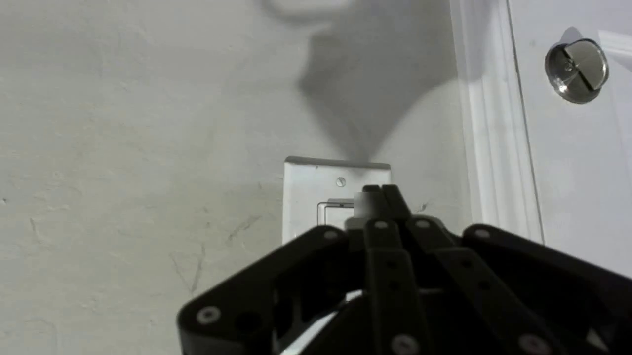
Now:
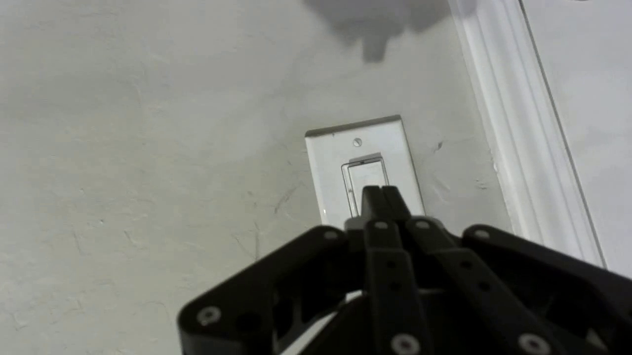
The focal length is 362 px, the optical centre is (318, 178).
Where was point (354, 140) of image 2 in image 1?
[338, 179]
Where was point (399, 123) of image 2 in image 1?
[388, 173]
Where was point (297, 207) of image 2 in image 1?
[257, 239]
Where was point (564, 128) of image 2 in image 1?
[543, 220]
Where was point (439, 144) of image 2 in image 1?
[424, 205]
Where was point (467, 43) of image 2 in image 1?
[468, 112]
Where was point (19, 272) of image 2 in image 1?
out of view
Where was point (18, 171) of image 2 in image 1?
out of view
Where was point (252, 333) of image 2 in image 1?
on the gripper
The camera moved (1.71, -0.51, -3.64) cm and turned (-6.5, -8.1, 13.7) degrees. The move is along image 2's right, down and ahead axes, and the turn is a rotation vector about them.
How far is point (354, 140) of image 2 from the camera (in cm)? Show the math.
Same point in image 1: (338, 179)
Lens distortion: small
Without the rotation = (338, 179) rotated by (6.5, 8.1, -13.7) degrees = (385, 127)
Shift in x = 385 - 354 = 31 px
Pixels from centre = 385 - 318 = 67 px
Depth = (focal length × move right - pixels from centre × move ahead) / shift = (362 × 1.71 - 67 × (-3.64)) / 31 = (619.02 - (-243.88)) / 31 = 862.9 / 31 = 27.8 cm
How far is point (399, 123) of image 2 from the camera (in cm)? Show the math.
Same point in image 1: (388, 173)
Lens distortion: small
Without the rotation = (388, 173) rotated by (6.5, 8.1, -13.7) degrees = (435, 107)
Shift in x = 435 - 399 = 36 px
Pixels from centre = 435 - 318 = 117 px
Depth = (focal length × move right - pixels from centre × move ahead) / shift = (362 × 1.71 - 117 × (-3.64)) / 36 = (619.02 - (-425.88)) / 36 = 1044.9 / 36 = 29.0 cm
